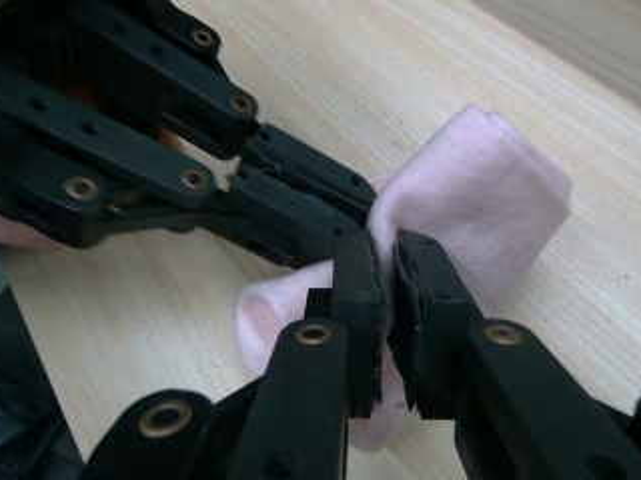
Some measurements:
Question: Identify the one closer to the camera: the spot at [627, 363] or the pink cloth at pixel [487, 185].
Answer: The pink cloth at pixel [487, 185].

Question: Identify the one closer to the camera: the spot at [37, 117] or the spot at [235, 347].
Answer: The spot at [37, 117].

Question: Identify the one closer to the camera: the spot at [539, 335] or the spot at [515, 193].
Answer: The spot at [515, 193].

